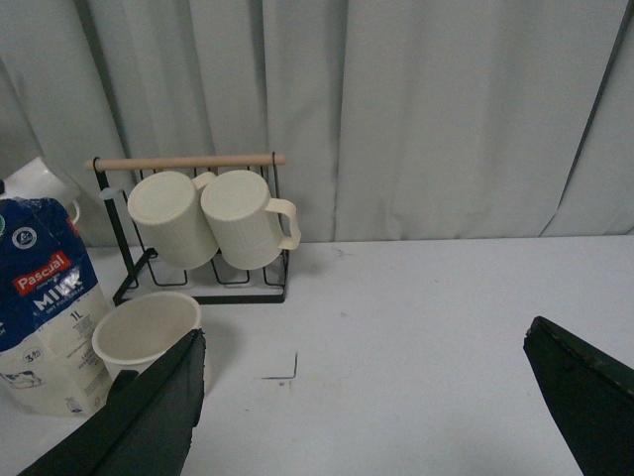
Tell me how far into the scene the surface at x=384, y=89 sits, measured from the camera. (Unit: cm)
48.8 cm
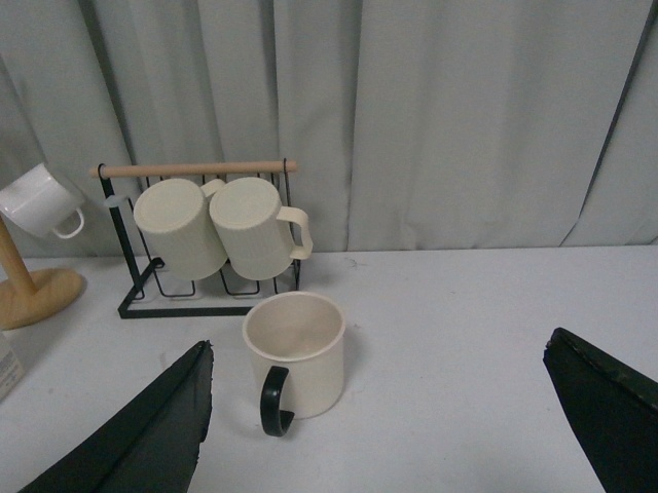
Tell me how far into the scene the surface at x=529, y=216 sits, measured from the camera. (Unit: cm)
60.5 cm
